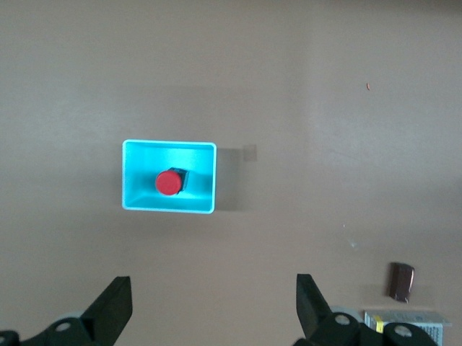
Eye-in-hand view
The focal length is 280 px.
**Question:** I need the width of the red button near <169, 183>. Use a full sentence.
**Answer:** A gripper closing on the red button near <169, 183> needs an opening of about 4.0 centimeters.

**Question:** depth of the red button near <169, 183>
Use a full sentence.
**Answer:** The z-distance from the camera to the red button near <169, 183> is 42.5 centimeters.

